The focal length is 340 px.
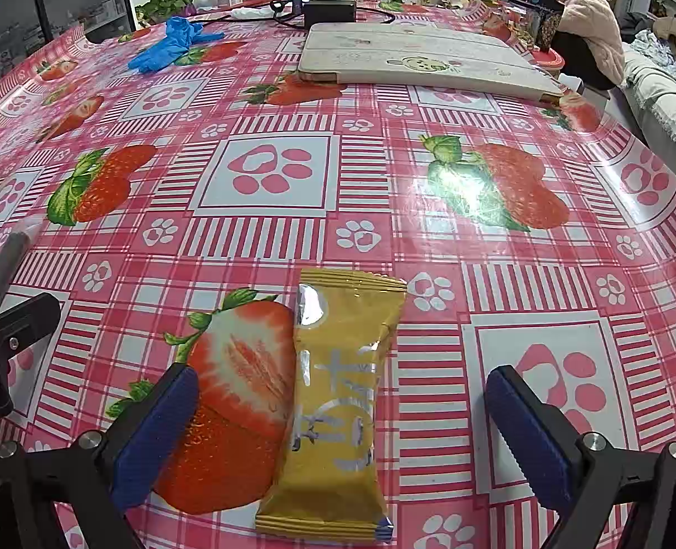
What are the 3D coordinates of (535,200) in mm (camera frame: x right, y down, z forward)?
(110, -41, 166)

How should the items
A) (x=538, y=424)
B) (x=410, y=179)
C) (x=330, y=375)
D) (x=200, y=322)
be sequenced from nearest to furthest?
(x=538, y=424)
(x=330, y=375)
(x=200, y=322)
(x=410, y=179)

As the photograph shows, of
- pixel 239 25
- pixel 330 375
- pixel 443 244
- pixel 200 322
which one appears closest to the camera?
pixel 330 375

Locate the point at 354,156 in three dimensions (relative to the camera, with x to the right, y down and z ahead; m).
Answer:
(0.009, -0.066, 0.184)

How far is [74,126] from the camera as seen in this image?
0.243 metres

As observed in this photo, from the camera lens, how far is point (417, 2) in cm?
112.9

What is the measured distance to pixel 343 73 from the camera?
0.791ft

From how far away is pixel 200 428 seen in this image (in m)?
0.103

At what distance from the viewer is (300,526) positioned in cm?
7.9

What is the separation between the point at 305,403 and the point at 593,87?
207.4 centimetres

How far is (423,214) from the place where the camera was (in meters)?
0.159

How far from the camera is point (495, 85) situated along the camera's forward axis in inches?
9.50

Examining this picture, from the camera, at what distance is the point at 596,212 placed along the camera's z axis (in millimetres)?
160

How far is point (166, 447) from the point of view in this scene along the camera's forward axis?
81 mm

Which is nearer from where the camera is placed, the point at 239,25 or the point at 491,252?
the point at 491,252

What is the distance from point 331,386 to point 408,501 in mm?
46

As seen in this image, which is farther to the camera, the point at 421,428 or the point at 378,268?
the point at 378,268

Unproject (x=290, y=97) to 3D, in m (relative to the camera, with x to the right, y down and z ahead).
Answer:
(-0.036, -0.133, 0.233)

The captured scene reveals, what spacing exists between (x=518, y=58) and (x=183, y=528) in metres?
0.462

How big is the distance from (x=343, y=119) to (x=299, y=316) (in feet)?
0.487

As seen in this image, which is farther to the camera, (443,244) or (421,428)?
(443,244)

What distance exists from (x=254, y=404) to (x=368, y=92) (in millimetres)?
230

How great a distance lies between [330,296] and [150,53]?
0.419m
